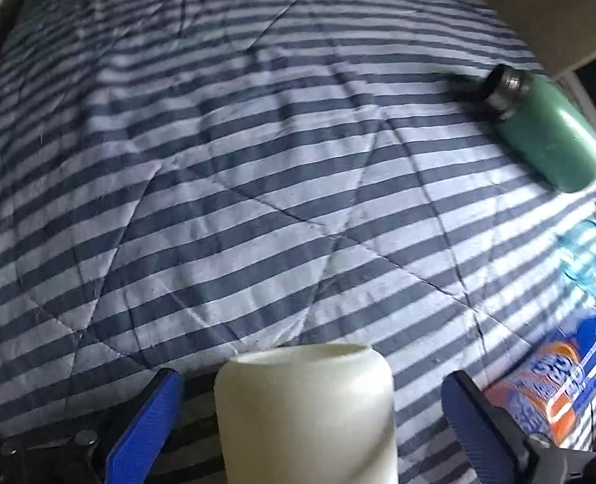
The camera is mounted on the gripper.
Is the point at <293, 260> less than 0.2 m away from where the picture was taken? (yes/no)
Yes
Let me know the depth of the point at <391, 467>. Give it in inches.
3.7 in from the camera.
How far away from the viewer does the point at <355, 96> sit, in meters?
Maybe 0.197 m.
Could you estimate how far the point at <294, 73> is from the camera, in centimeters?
I'd estimate 19.3 cm.
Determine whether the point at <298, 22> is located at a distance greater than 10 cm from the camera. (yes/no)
Yes
